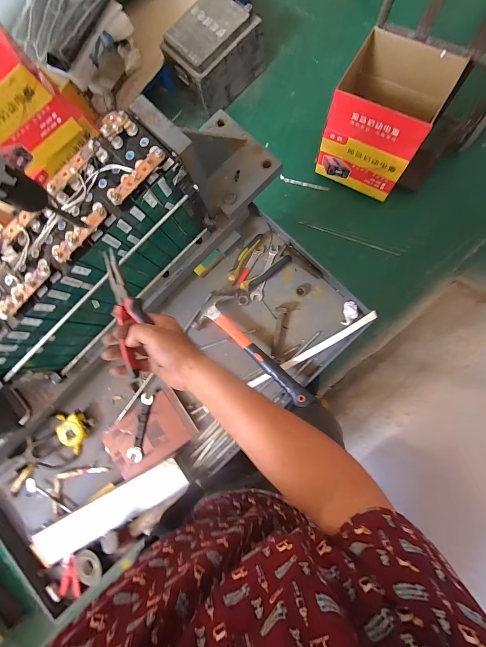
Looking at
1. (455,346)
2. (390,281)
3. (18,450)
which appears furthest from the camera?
(390,281)

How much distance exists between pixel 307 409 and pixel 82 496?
64.5 centimetres

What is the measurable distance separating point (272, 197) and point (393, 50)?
0.66m

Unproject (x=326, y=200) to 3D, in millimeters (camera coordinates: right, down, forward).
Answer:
(404, -598, 1371)

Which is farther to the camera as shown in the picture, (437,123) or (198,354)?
(437,123)

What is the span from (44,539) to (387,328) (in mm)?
1768

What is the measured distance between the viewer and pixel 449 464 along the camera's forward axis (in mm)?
880

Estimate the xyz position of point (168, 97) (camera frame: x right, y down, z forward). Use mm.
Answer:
(-425, -1286, 1608)

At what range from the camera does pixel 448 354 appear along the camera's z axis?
43.06 inches

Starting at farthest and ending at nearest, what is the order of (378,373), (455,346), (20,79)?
(378,373) → (455,346) → (20,79)

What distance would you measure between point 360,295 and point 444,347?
453 millimetres

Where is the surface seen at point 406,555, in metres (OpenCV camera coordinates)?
(0.134, 0.190, 0.232)

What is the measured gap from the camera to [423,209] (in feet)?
4.00

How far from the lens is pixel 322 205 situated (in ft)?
4.55

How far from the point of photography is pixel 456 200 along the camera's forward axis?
123.7 cm

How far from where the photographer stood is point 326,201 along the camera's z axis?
1.37 m

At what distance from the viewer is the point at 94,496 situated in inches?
27.37

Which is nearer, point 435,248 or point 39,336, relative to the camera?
point 39,336

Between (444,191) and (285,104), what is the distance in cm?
85.8

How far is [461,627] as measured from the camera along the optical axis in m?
0.18

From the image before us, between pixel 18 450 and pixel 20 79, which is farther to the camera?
pixel 20 79

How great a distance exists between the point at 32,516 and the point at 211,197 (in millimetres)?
899

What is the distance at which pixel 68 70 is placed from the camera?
1.18m
